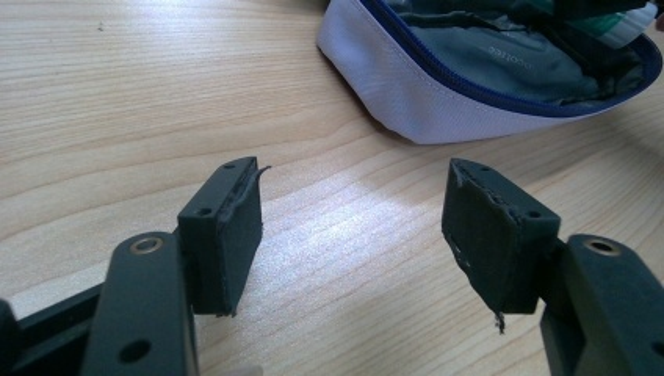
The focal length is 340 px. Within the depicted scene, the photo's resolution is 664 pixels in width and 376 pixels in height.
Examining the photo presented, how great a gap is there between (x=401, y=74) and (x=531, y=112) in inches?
2.39

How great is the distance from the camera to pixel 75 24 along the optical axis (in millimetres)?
152

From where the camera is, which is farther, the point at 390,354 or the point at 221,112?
the point at 221,112

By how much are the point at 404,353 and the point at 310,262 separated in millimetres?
44

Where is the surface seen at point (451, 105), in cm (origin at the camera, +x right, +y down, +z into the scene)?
(5.0, -3.4, 14.1)

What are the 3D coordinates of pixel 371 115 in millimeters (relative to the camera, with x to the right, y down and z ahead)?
(19, -35, 164)

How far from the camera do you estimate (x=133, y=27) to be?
16.1 cm

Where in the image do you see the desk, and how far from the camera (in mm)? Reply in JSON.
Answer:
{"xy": [118, 94], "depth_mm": 138}

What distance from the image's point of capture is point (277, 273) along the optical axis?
117 mm

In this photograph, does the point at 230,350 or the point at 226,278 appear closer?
the point at 226,278

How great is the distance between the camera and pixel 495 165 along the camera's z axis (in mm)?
182

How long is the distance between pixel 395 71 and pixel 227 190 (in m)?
0.097

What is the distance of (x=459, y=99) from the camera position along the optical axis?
0.454 feet

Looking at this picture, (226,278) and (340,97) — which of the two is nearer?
(226,278)

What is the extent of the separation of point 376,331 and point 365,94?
10.5cm

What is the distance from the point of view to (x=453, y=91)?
0.136m

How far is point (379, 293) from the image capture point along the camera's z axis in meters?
0.123

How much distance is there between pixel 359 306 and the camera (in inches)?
4.67
